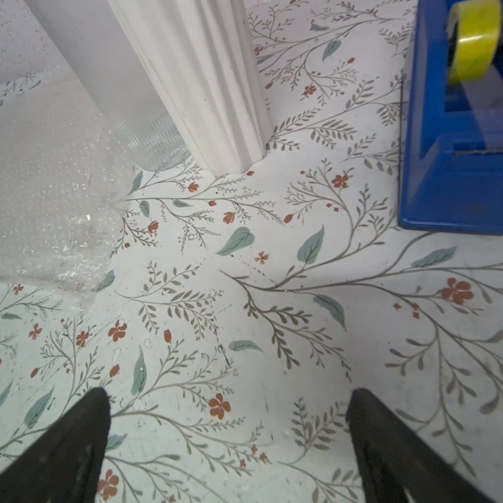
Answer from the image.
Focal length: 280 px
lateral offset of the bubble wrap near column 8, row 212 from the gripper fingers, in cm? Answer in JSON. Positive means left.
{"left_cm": 29.3}
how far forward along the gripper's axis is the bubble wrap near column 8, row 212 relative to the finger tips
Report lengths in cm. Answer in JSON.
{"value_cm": 28.2}
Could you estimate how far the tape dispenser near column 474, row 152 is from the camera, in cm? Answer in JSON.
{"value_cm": 13.9}
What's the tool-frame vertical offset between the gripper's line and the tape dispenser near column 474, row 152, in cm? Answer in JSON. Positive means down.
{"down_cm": -6.5}
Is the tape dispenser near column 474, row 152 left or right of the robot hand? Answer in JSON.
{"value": "right"}
